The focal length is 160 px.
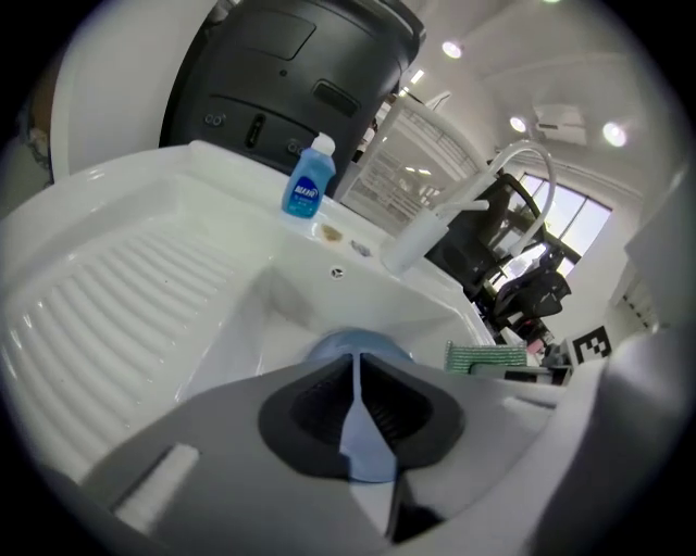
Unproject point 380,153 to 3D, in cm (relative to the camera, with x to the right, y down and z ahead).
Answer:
(11.5, -48.7, 55.2)

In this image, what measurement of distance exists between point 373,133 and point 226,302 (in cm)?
71.0

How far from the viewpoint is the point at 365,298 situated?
0.276 m

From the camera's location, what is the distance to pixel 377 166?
589 millimetres

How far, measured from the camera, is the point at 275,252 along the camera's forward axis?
21.6cm

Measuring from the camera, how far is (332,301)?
273 mm

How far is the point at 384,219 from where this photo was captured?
67.7 centimetres

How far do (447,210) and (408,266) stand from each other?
0.355 feet

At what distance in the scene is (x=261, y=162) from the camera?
0.338 m

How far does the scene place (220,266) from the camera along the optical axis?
0.518ft

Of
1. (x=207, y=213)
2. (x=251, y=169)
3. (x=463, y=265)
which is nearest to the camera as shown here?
(x=207, y=213)

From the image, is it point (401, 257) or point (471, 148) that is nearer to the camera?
point (401, 257)

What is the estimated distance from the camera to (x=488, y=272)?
832 millimetres

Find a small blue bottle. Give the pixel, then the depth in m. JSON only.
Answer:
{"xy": [309, 179], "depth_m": 0.191}

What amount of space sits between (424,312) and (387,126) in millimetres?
642

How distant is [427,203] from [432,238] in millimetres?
528

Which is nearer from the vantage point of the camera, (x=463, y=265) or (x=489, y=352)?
(x=489, y=352)

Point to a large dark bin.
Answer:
(294, 76)

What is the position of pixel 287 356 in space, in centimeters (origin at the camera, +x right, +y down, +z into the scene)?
(-9.5, 12.1, 22.2)
